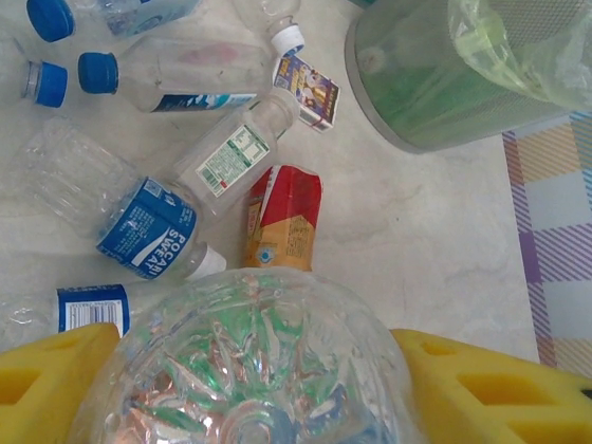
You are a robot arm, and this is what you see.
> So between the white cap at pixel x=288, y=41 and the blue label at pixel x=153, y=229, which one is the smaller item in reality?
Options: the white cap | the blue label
the white cap
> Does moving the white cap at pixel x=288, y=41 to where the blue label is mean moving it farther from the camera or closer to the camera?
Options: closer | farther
closer
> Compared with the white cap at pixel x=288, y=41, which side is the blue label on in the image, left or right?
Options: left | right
left
